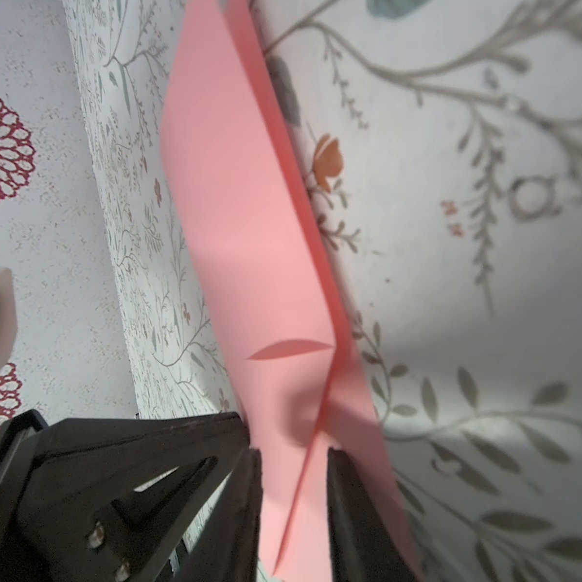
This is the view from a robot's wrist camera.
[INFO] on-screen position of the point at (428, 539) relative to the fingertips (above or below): Below.
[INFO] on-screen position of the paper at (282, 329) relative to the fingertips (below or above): Above.
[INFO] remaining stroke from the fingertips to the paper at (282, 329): 0.027 m.
